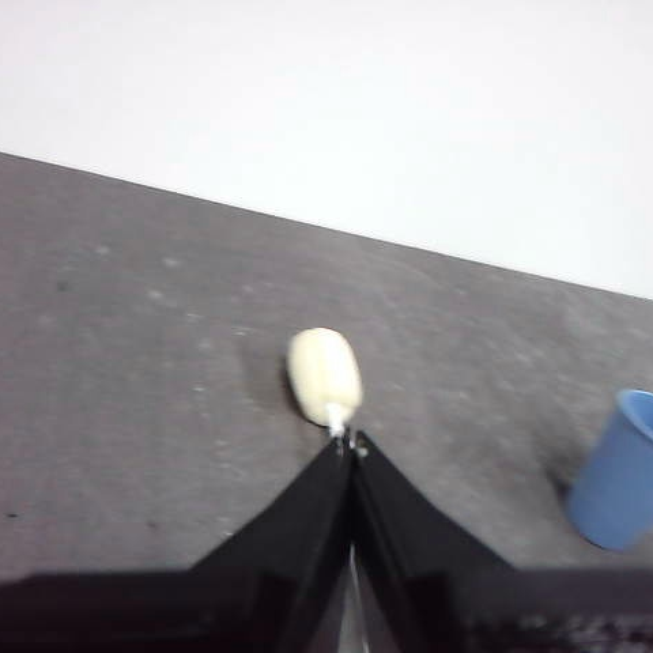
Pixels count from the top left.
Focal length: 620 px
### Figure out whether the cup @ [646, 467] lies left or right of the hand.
right

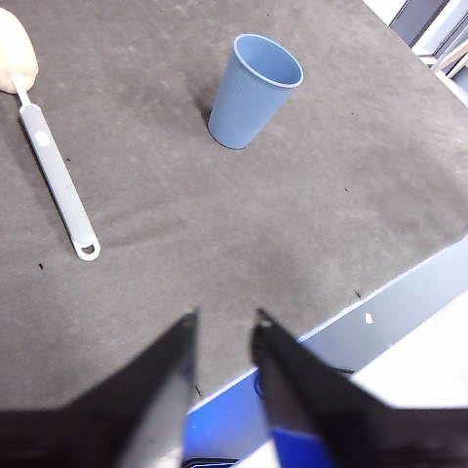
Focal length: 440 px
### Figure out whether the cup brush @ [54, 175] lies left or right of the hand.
left

